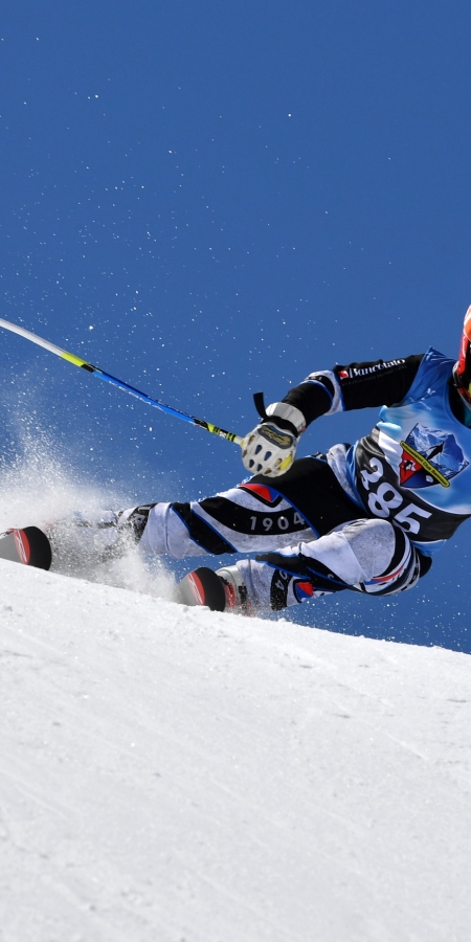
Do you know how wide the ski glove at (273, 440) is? 0.1 m.
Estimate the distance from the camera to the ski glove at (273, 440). 2.9 m.
